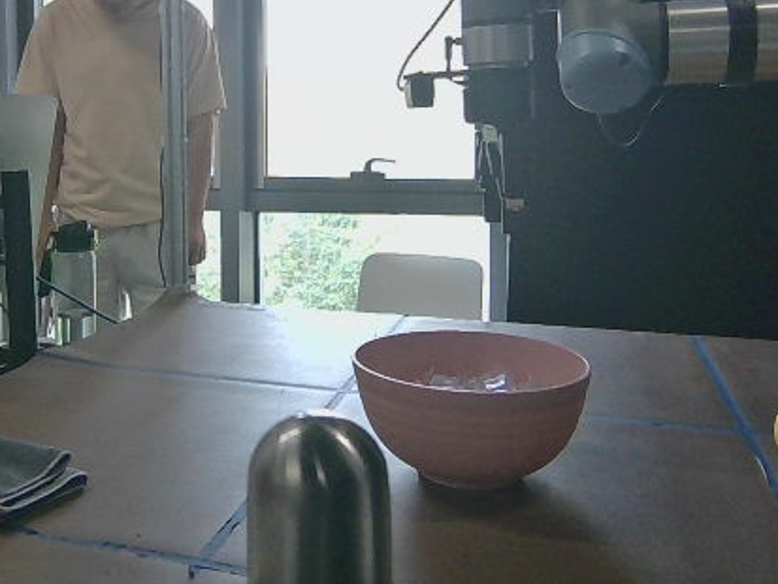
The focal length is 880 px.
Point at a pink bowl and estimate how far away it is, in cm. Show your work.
Location: (475, 407)
Endpoints: (364, 403), (578, 414)
Span in pixels = √((578 − 364)² + (414 − 403)²) = 214 px
True span ≈ 16.6 cm
Depth = focal length × true span / span in pixels = 880 × 16.6 / 214 = 68.3 cm
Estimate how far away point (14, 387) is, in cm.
99.5
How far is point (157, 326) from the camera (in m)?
1.288
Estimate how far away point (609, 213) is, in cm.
223.7
